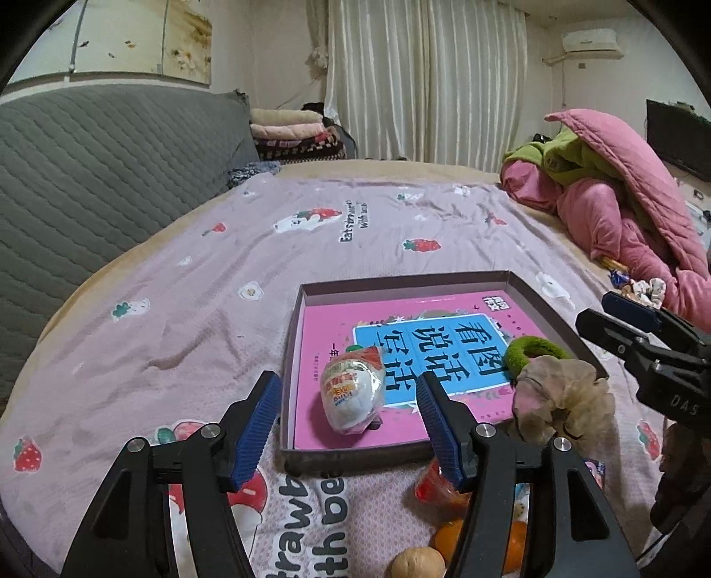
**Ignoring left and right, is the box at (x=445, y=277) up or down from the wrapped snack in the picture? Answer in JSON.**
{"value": "up"}

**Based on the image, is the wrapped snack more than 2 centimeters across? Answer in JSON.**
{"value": true}

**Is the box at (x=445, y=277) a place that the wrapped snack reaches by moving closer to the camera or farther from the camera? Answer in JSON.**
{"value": "farther"}

